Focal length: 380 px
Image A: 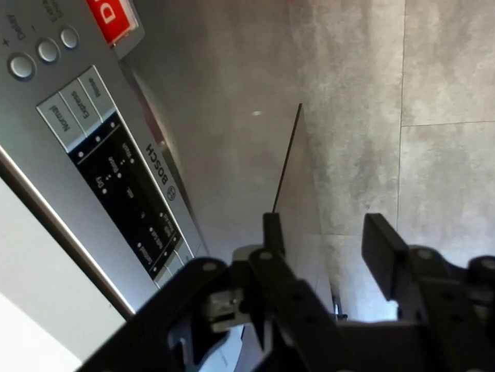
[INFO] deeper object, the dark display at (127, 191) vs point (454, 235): Point (454, 235).
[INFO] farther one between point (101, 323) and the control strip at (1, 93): Point (101, 323).
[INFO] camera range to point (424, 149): 977 millimeters.
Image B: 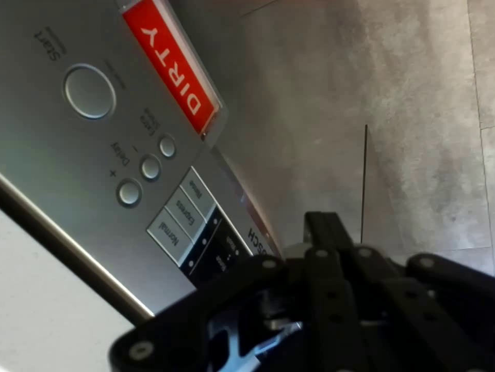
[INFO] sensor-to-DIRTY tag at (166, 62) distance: 209 millimeters.
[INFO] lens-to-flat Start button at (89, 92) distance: 156 millimeters.
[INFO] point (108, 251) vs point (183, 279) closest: Point (108, 251).
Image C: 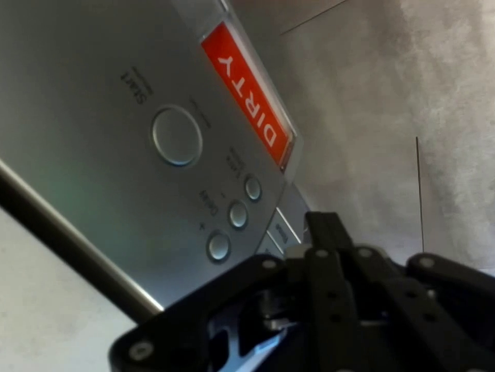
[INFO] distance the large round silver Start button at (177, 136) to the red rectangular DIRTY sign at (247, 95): 68 millimeters.
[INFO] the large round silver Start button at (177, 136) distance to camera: 136 millimeters.
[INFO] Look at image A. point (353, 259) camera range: 1332 millimeters.
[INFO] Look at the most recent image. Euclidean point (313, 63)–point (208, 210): 711 millimeters.
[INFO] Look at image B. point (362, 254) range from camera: 126 millimeters.
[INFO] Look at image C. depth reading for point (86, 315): 105 millimeters.
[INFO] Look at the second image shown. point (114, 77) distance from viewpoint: 167 millimeters.
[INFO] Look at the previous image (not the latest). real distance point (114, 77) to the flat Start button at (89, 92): 16 millimeters.
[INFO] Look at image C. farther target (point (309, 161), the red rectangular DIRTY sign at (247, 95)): Point (309, 161).
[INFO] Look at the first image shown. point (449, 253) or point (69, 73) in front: Point (69, 73).
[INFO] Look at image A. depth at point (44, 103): 191 millimeters.
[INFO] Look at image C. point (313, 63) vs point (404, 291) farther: Point (313, 63).
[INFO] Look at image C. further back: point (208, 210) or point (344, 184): Point (344, 184).
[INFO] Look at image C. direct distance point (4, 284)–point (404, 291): 99 millimeters.
